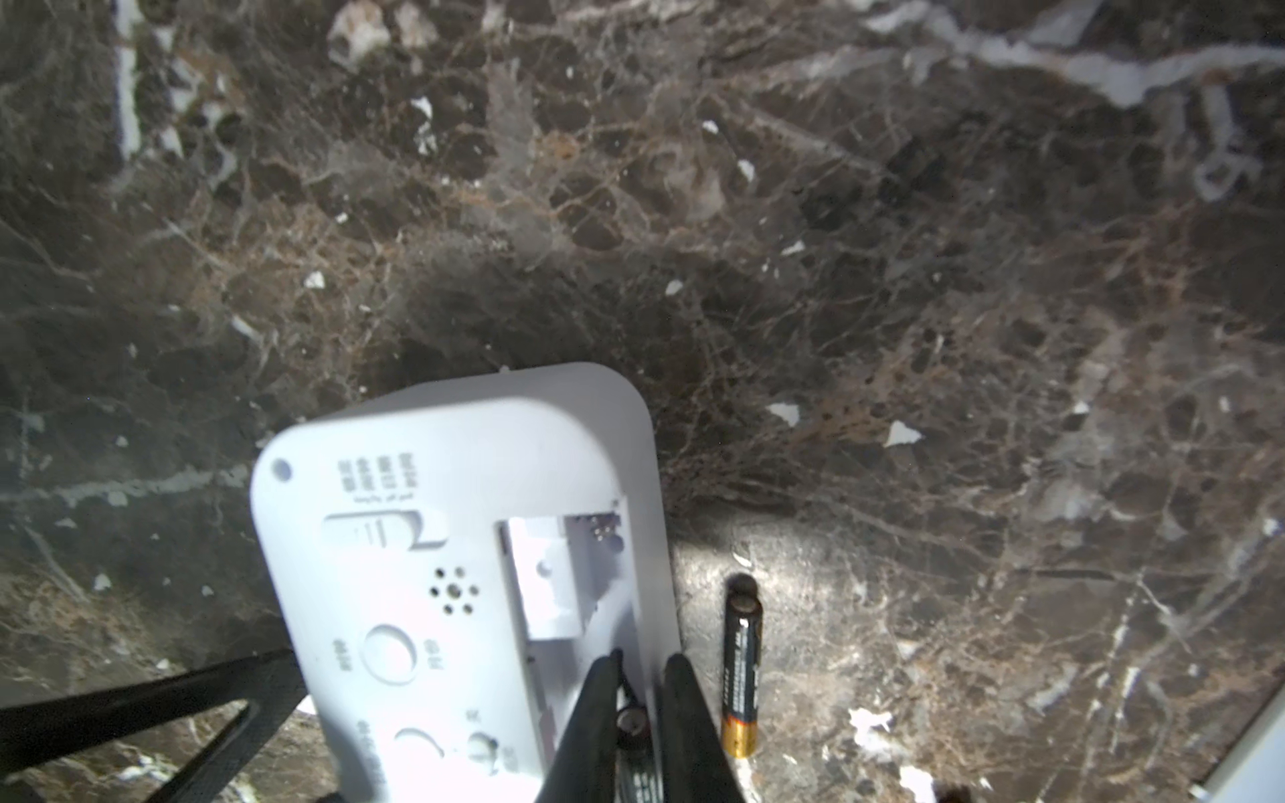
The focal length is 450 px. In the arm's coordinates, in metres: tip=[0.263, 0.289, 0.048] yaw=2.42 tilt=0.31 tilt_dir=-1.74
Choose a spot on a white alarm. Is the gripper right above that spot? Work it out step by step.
White alarm: pixel (462, 516)
Going straight down, the gripper lands at: (639, 669)
Gap right in the picture: about -0.032 m
Gap up in the picture: about 0.035 m
Picture right, in the arm's axes = (cos(yaw), sin(yaw)) = (cos(2.42), sin(2.42)) = (-0.751, 0.661)
Picture up, in the arm's axes = (-sin(yaw), cos(yaw)) = (-0.661, -0.751)
Move = gap right * picture right + gap up * picture up = -0.032 * (-0.751, 0.661) + 0.035 * (-0.661, -0.751) = (0.001, -0.047) m
New position = tip + move = (0.263, 0.289) + (0.001, -0.047) = (0.264, 0.242) m
Distance to move = sqrt(0.001^2 + (-0.047)^2) = 0.047 m
Lined up (within 0.02 m)? 0.047 >= 0.02, so no
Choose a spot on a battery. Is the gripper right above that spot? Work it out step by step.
Battery: pixel (743, 628)
Going straight down, the gripper lands at: (639, 669)
Gap right in the picture: about 0.023 m
Gap up in the picture: about -0.006 m, ignoring height (the point only appears above the landing spot because of the viewpoint)
Picture right, in the arm's axes = (cos(yaw), sin(yaw)) = (cos(2.42), sin(2.42)) = (-0.751, 0.661)
Picture up, in the arm's axes = (-sin(yaw), cos(yaw)) = (-0.661, -0.751)
Move = gap right * picture right + gap up * picture up = 0.023 * (-0.751, 0.661) + (-0.006) * (-0.661, -0.751) = (-0.013, 0.020) m
New position = tip + move = (0.263, 0.289) + (-0.013, 0.020) = (0.250, 0.309) m
Distance to move = sqrt((-0.013)^2 + 0.020^2) = 0.024 m
Lined up (within 0.02 m)? 0.024 >= 0.02, so no
